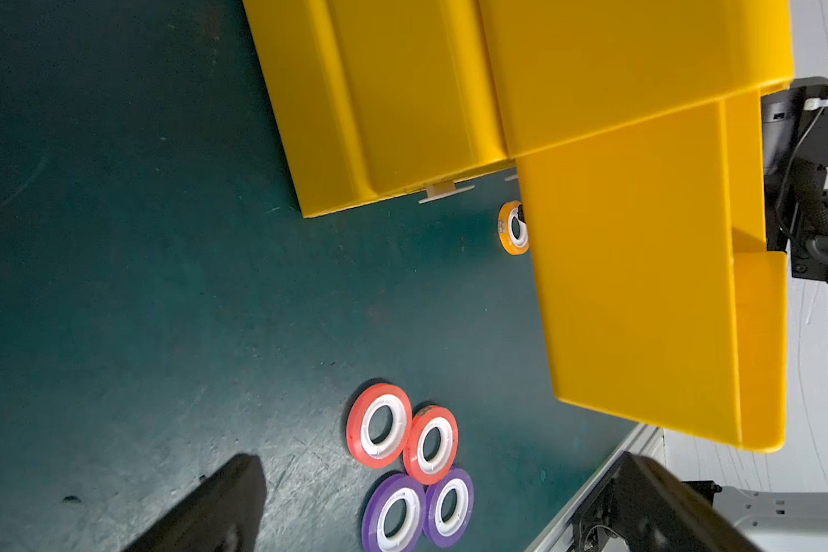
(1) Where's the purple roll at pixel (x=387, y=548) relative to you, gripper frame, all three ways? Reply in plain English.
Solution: Approximately 0.038 m to the left, 0.191 m down and 0.085 m forward.
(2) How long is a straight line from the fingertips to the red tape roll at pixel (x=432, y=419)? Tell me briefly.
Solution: roughly 0.202 m
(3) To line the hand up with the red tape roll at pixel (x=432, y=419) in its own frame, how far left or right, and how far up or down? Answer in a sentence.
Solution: The alignment correction needed for the red tape roll at pixel (x=432, y=419) in the gripper's frame is 0.009 m to the left and 0.141 m down.
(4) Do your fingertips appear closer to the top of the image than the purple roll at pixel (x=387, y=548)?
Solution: Yes.
